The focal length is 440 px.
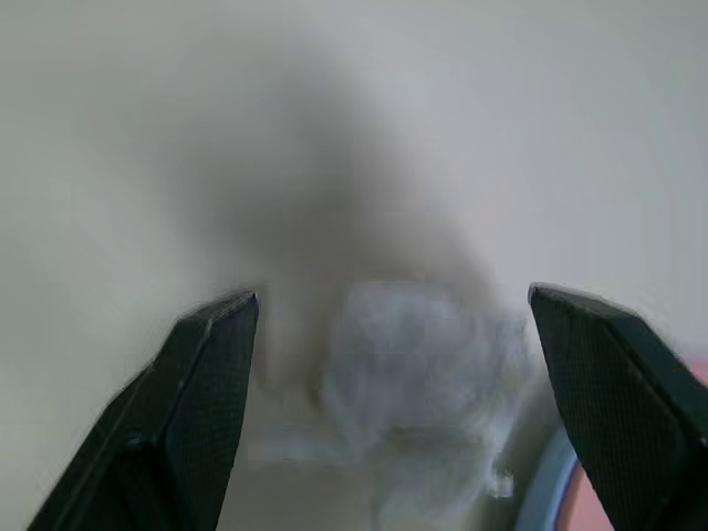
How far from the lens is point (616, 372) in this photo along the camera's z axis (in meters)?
0.068

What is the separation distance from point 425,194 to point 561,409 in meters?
0.075

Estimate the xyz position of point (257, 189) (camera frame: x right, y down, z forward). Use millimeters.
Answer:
(-24, -20, 115)

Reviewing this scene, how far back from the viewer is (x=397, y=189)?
0.443 feet

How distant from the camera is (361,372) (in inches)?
4.11

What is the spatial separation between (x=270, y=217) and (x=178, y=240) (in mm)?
24

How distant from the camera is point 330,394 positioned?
0.332 feet

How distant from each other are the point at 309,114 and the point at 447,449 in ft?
0.322

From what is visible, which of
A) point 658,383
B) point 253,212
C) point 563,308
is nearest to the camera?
point 658,383

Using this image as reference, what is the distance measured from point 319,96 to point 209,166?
0.041 m

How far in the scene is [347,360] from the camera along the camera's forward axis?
0.345 feet

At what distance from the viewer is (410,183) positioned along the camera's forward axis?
0.138 m

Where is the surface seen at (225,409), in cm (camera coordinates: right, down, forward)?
(-2.2, 2.5, 7.6)

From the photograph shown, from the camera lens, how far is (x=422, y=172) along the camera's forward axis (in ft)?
0.464

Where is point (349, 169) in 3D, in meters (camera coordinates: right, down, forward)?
(0.000, -0.028, 0.130)

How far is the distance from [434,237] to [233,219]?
6.0 cm

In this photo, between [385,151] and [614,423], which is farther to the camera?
[385,151]

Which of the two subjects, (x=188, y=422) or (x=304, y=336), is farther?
(x=304, y=336)

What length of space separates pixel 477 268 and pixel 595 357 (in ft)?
0.208

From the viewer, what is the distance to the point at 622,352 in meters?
0.067

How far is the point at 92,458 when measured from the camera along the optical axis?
56mm

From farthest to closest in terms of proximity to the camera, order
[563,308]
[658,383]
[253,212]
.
[253,212]
[563,308]
[658,383]

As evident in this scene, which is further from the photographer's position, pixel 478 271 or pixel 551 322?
pixel 478 271
